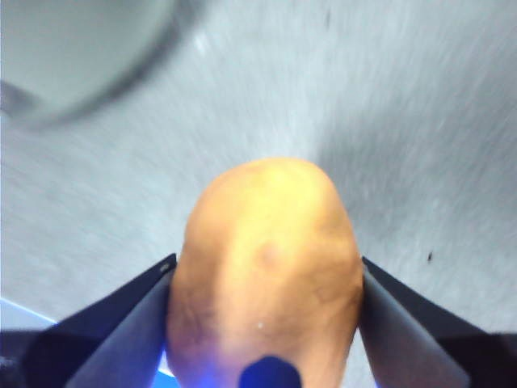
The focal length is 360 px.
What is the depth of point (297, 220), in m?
0.09
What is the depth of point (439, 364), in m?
0.07
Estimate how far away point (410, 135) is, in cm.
23.6
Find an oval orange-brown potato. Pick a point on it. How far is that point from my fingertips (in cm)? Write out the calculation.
Where the fingertips would meet: at (264, 263), depth: about 13.4 cm
Oval orange-brown potato: at (266, 283), depth: about 8.6 cm
Forward = object depth - fingertip depth = 8.6 - 13.4 = -4.8 cm
Right of the fingertips: about 0.1 cm
Down from the fingertips: about -0.4 cm
Straight-line distance = sqrt(forward^2 + right^2 + down^2) = sqrt((-4.8)^2 + 0.1^2 + (-0.4)^2) = 4.8 cm
